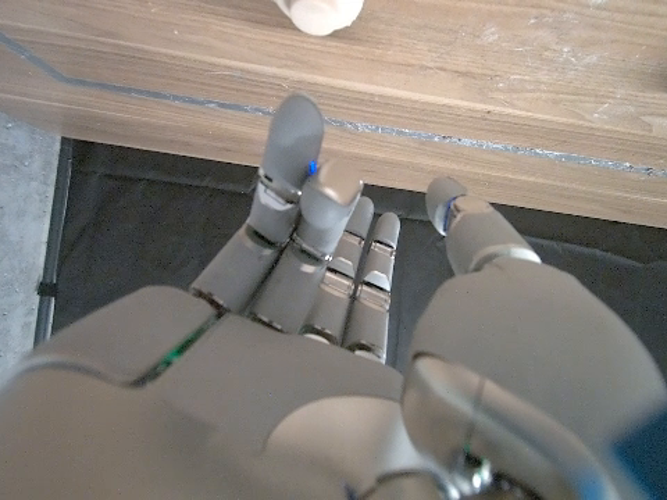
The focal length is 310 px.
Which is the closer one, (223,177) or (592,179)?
(592,179)

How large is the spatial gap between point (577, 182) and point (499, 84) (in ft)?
0.941

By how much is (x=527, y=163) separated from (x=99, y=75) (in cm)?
48.5

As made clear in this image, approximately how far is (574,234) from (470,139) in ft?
1.417

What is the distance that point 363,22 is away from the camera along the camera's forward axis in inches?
7.88

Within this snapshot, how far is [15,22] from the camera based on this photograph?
0.261m

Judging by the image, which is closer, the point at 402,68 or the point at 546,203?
the point at 402,68

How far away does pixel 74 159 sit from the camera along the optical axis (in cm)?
61.5

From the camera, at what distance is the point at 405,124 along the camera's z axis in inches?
12.91

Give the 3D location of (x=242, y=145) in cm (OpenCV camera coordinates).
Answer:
(-13.4, -14.4, 47.2)

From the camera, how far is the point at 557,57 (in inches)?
7.93

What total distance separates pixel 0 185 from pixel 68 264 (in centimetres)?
15.4

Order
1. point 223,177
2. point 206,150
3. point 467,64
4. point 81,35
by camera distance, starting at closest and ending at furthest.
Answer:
point 467,64 → point 81,35 → point 206,150 → point 223,177

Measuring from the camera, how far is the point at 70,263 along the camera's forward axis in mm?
613

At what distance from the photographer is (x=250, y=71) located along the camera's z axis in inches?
10.84

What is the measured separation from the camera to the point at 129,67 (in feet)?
0.986

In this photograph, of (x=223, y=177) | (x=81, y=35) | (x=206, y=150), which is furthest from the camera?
(x=223, y=177)

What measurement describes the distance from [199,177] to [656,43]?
0.602m

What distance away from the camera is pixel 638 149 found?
0.999 feet

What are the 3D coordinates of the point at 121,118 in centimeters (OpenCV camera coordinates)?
(-29.1, -16.7, 44.5)

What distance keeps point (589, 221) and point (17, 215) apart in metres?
1.061

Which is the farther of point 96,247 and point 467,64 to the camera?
point 96,247

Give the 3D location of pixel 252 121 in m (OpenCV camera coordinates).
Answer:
(-0.097, -0.142, 0.382)
